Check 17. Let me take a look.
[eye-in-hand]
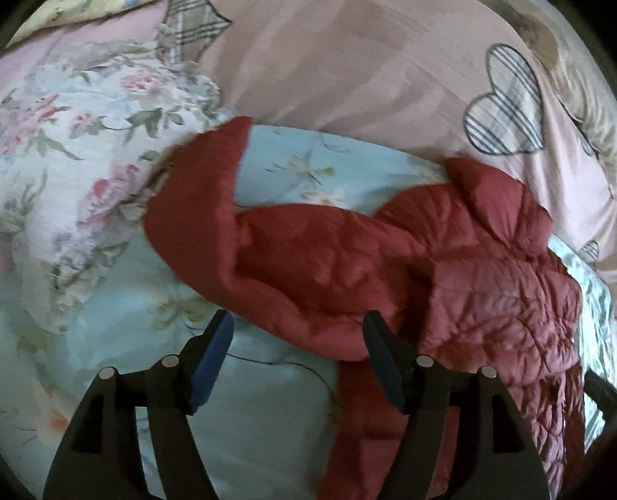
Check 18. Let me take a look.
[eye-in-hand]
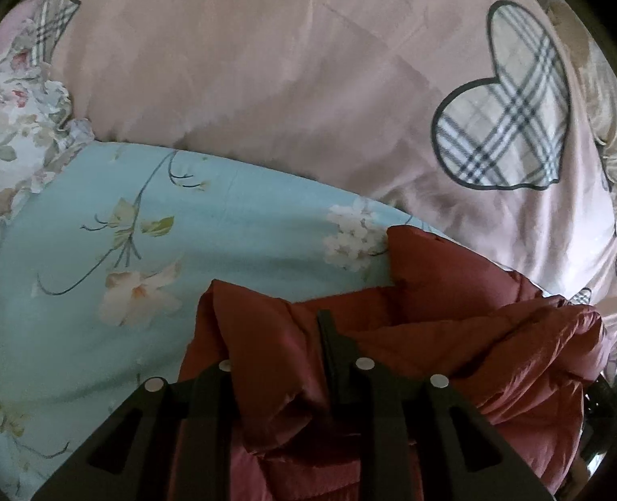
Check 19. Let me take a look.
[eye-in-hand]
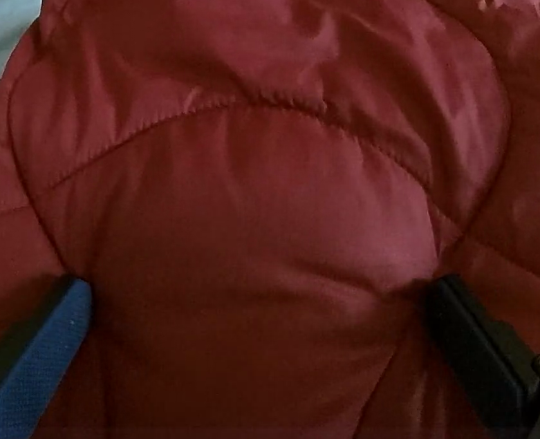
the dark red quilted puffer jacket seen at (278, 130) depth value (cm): 10.6
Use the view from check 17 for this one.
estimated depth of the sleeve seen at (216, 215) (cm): 16.5
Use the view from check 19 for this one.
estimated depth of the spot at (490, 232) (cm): 10.5
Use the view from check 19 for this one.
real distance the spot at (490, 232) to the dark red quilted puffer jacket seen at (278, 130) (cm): 7.0
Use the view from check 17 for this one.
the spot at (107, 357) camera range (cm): 15.5
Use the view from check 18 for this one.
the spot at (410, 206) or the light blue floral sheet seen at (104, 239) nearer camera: light blue floral sheet seen at (104, 239)
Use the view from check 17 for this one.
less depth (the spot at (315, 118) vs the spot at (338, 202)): spot at (338, 202)
